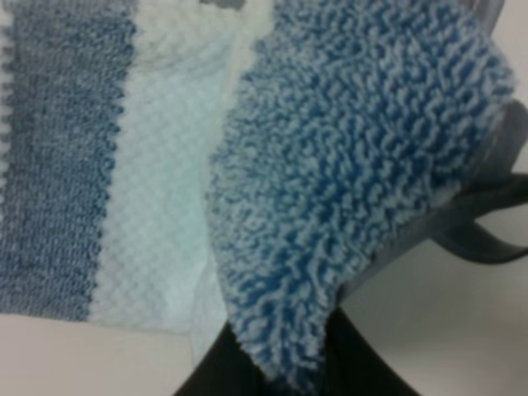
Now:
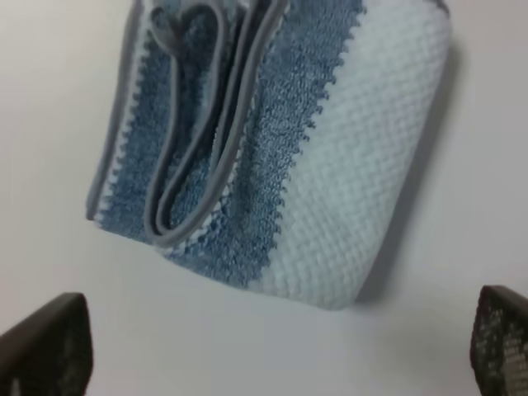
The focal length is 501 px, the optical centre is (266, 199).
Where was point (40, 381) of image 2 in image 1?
on the gripper
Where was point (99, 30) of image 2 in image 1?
out of view
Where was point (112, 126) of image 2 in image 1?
out of view
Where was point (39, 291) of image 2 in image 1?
out of view
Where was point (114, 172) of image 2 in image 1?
out of view
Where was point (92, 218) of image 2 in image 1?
out of view
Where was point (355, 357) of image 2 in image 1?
out of view
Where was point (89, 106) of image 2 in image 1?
out of view
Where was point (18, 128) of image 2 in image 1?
out of view
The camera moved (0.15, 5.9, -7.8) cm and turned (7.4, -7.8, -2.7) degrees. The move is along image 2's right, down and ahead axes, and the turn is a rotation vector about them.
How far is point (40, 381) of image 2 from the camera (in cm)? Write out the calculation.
Same point in image 1: it moves with the camera, so can't triangulate
Estimated depth ≈ 10.2 cm
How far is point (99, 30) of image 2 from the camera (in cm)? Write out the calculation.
Same point in image 1: out of view, so can't triangulate
Estimated depth ≈ 32.8 cm
